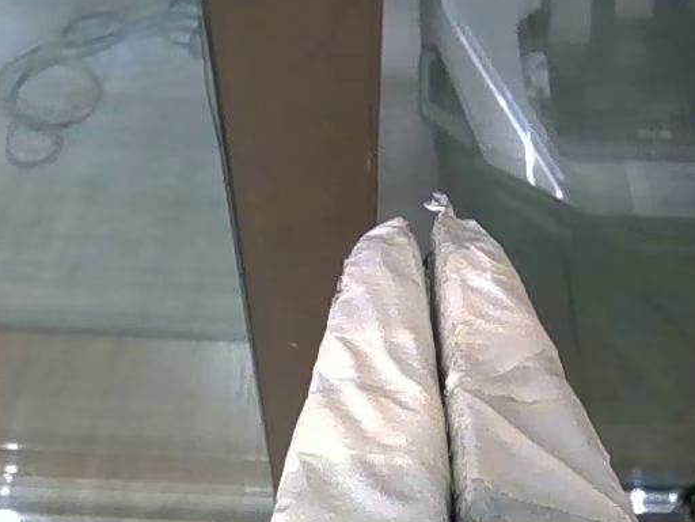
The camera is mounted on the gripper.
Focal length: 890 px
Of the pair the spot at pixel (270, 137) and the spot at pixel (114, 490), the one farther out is the spot at pixel (114, 490).
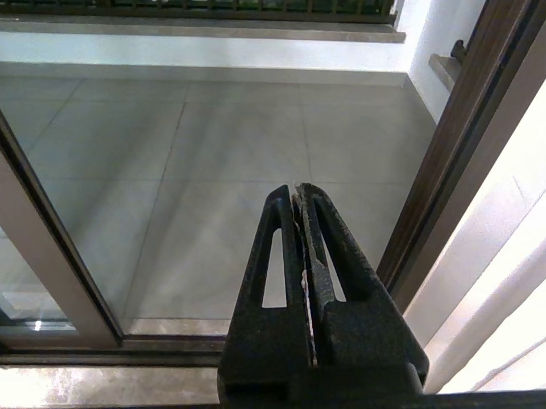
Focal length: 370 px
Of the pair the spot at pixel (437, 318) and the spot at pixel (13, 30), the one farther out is the spot at pixel (13, 30).
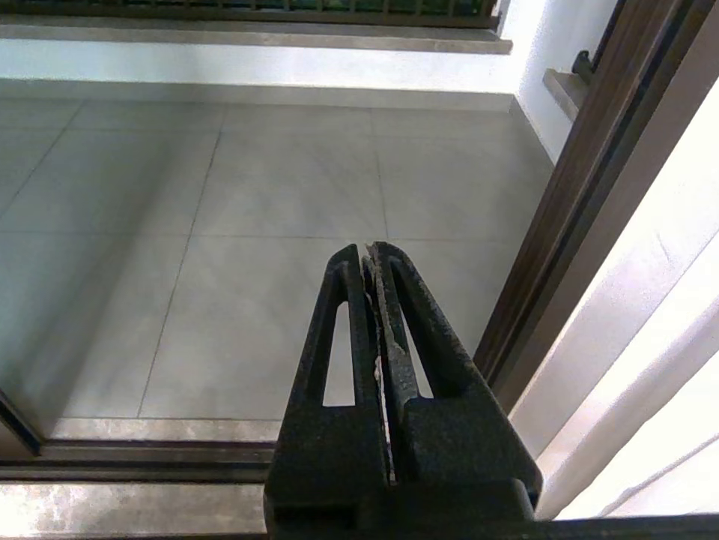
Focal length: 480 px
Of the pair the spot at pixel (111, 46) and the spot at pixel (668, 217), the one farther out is the spot at pixel (111, 46).
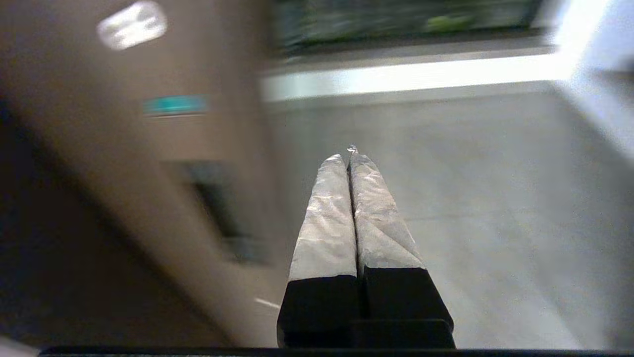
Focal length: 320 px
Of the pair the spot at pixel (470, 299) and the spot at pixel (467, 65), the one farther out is the spot at pixel (467, 65).
